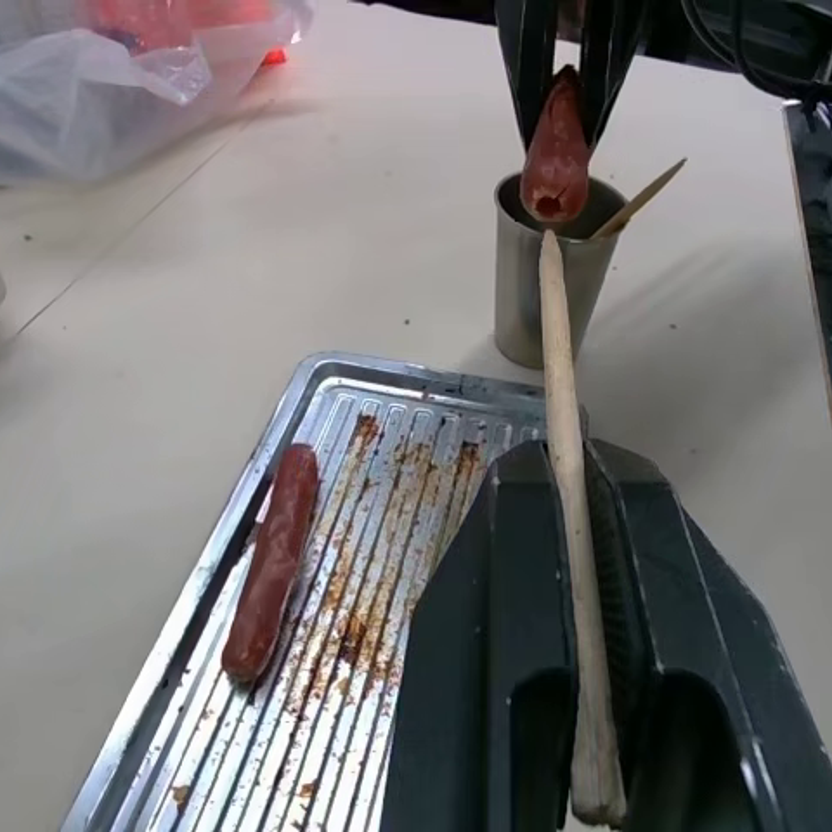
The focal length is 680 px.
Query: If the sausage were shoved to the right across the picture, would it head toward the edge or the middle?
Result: The middle.
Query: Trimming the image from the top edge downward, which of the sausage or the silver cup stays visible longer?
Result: The sausage.
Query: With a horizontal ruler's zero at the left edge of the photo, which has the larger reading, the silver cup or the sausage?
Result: The silver cup.
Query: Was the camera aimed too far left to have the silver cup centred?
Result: Yes.
